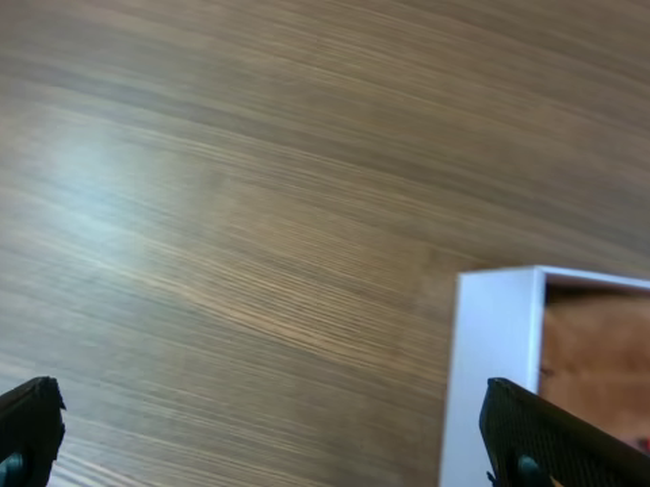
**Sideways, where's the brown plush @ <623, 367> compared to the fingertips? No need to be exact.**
Right: 20 cm.

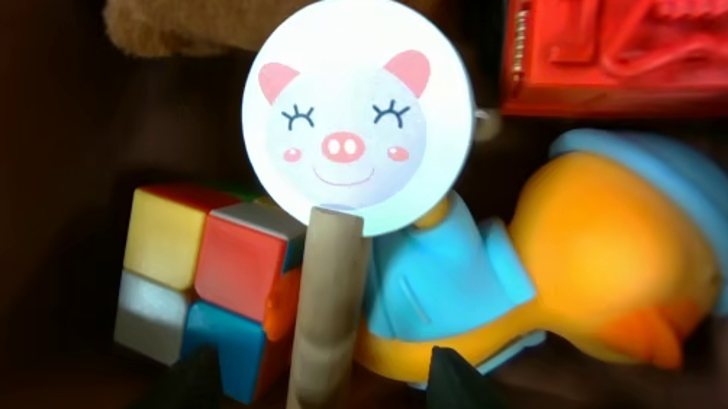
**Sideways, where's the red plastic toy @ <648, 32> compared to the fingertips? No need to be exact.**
Right: 5 cm.

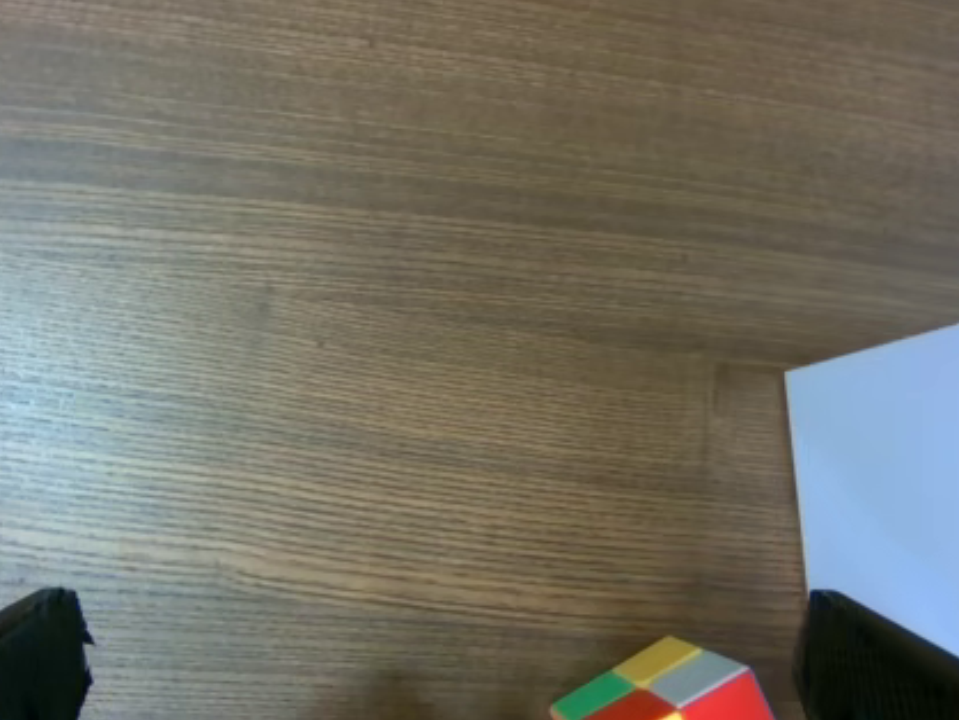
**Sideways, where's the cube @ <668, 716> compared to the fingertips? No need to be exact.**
Right: 6 cm.

